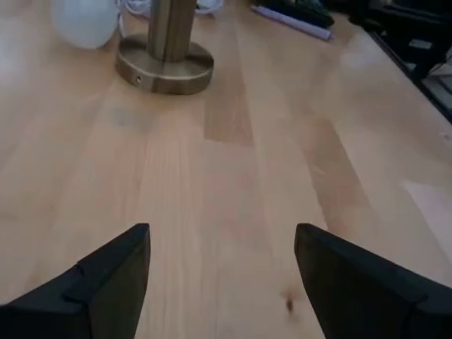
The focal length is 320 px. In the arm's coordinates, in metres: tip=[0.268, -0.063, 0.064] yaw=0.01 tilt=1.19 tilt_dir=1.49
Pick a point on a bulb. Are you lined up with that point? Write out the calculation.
Bulb: pixel (84, 18)
Spot straight below the gripper: (181, 322)
Error right in the picture ≈ -0.107 m
Error up in the picture ≈ 0.245 m
Picture right, in the arm's axes = (cos(yaw), sin(yaw)) = (cos(0.01), sin(0.01)) = (1.000, 0.010)
Picture up, in the arm's axes = (-sin(yaw), cos(yaw)) = (-0.010, 1.000)
Move = error right × picture right + error up × picture up = -0.107 × (1.000, 0.010) + 0.245 × (-0.010, 1.000) = (-0.109, 0.244) m
Goal = tip + move = (0.268, -0.063) + (-0.109, 0.244) = (0.159, 0.181) m
Length of the move = √((-0.109)² + 0.244²) = 0.267 m
Lined up (within 0.02 m)? 0.267 ≥ 0.02, so no
